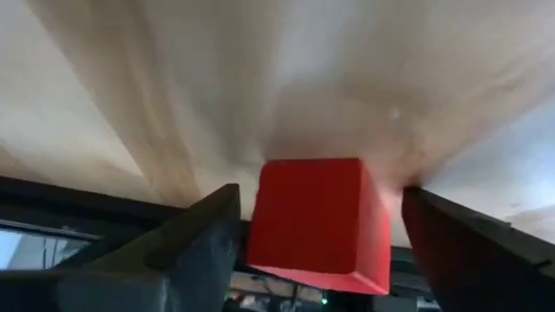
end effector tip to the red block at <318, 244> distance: 2.5 centimeters
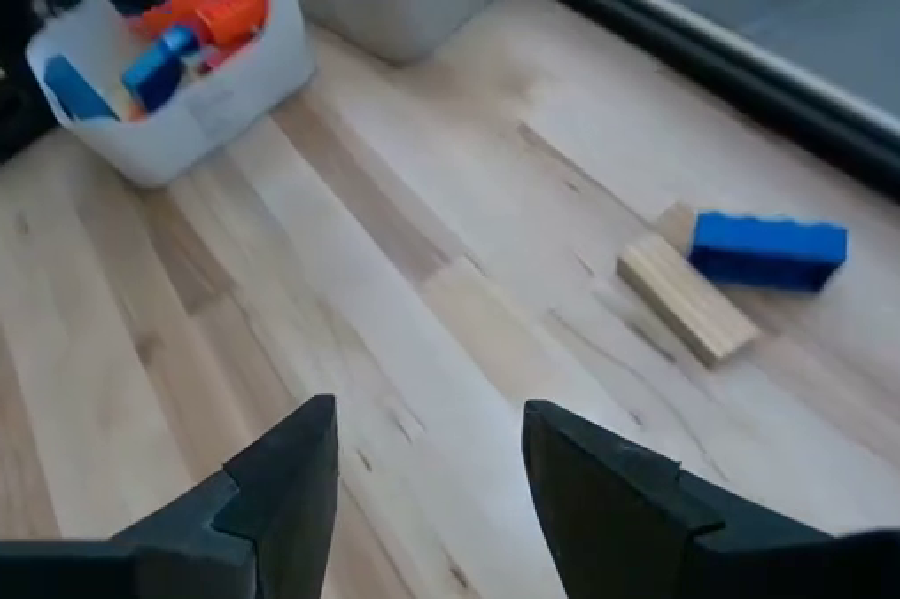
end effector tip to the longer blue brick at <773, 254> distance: 25.1 centimeters
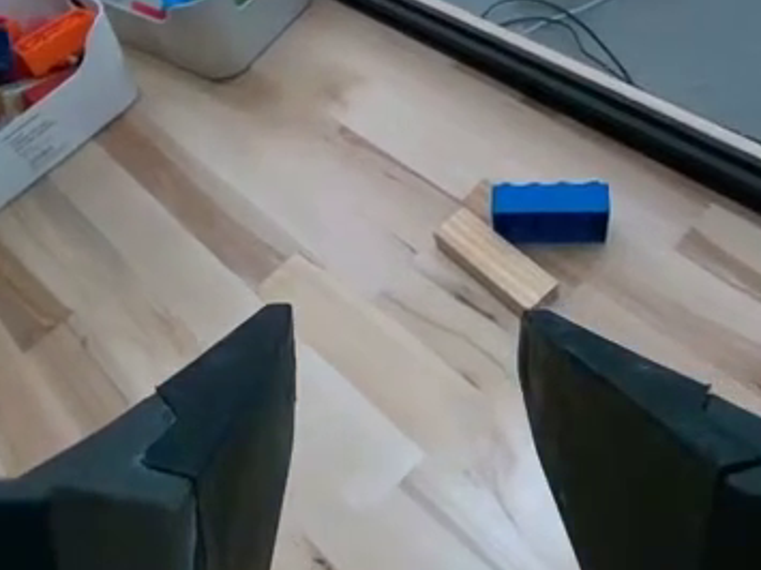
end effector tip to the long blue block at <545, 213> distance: 29.7 centimeters
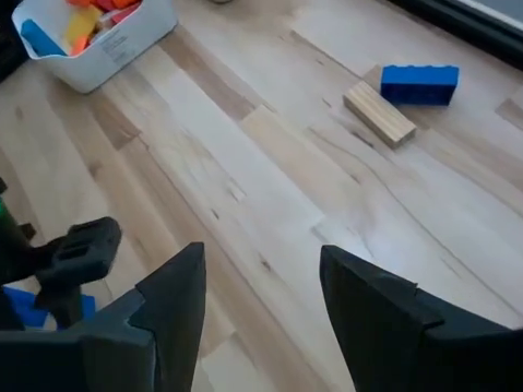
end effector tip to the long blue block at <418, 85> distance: 29.4 centimeters
